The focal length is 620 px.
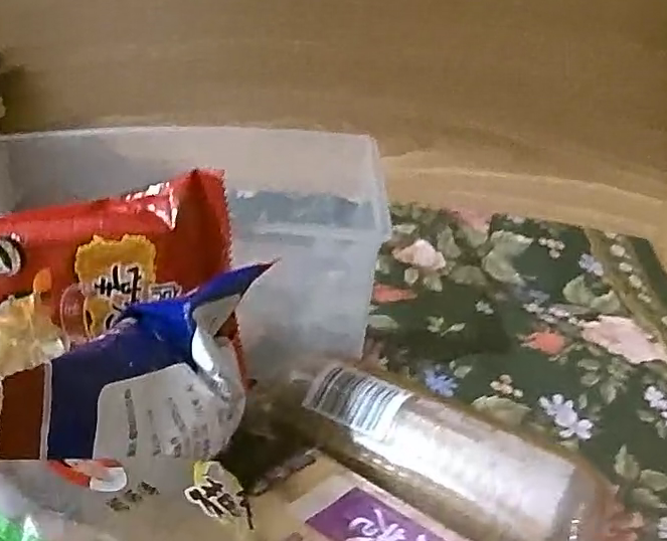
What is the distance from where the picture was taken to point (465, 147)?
0.440m

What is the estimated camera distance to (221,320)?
167 mm

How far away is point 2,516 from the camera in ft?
0.283

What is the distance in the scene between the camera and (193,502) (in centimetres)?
11.2

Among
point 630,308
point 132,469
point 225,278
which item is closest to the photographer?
point 132,469

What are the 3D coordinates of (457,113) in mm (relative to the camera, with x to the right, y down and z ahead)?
(91, -113, 429)

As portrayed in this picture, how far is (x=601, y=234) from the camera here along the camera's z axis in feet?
1.435

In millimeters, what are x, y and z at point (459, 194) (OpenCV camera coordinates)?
(93, -58, 451)

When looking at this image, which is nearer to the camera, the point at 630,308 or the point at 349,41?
the point at 630,308

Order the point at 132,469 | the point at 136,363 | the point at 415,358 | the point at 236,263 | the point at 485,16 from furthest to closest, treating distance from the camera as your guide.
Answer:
the point at 485,16 → the point at 415,358 → the point at 236,263 → the point at 136,363 → the point at 132,469

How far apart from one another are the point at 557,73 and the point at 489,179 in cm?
9.6

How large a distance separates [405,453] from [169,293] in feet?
0.318

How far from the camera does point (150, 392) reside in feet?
0.429

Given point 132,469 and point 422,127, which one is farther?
point 422,127

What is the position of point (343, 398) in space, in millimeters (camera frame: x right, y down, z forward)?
(4, 41, 201)

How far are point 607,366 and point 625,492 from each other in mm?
84

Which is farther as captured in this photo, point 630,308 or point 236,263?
point 630,308

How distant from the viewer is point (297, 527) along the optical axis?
15.5 centimetres

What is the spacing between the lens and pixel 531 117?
0.425 m

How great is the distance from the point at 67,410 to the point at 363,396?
10.6 cm

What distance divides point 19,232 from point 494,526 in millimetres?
178

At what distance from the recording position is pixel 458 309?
1.081 ft

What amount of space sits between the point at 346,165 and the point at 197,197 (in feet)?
0.607
